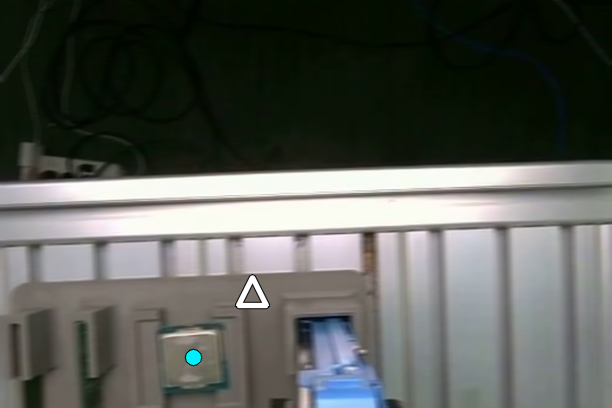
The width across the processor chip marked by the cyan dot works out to 0.036 m.
